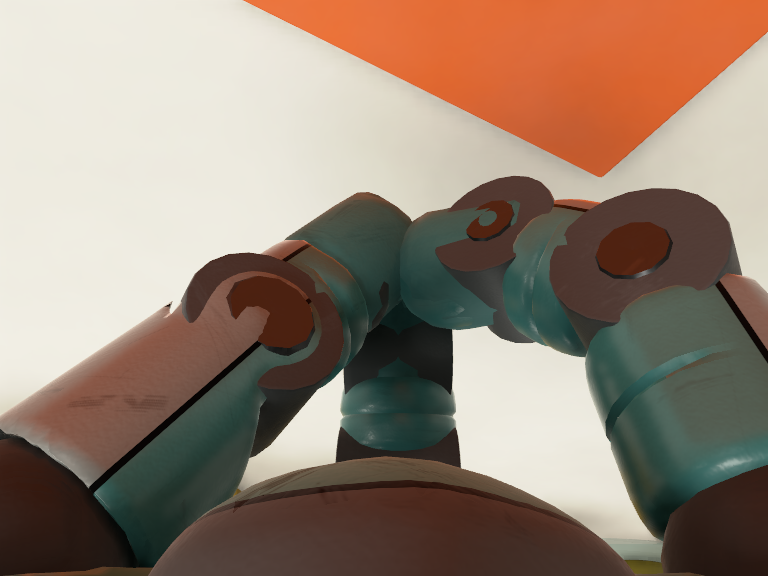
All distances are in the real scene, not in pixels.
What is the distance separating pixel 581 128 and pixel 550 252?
0.578ft

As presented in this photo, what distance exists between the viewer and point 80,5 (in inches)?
8.49

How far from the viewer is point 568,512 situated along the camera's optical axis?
657 mm

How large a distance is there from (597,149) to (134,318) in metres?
0.282

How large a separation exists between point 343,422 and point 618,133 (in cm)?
18.6

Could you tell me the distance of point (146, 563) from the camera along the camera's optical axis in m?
0.061

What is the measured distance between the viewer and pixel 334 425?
0.492 meters

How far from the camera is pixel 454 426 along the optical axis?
0.389 ft

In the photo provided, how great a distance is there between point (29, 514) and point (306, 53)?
0.674ft

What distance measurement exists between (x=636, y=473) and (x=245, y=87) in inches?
8.57

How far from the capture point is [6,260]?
1.086 feet

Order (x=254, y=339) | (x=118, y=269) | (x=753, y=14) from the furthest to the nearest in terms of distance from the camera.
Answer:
1. (x=118, y=269)
2. (x=753, y=14)
3. (x=254, y=339)

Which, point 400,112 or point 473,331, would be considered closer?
point 400,112

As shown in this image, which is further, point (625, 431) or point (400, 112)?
point (400, 112)

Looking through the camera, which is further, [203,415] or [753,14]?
[753,14]

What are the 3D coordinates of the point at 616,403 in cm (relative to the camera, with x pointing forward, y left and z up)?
(7.1, -2.7, -1.4)

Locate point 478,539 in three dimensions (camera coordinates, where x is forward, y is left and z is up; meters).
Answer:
(0.031, -0.005, -0.013)

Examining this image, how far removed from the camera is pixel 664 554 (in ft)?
0.204

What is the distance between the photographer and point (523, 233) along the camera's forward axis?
0.092 metres

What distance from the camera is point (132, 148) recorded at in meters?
0.267

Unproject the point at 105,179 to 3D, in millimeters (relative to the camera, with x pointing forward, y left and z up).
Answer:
(282, 129, 50)

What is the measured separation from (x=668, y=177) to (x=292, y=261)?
0.772 ft

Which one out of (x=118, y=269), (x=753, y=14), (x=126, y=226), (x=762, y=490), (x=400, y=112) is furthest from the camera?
(x=118, y=269)
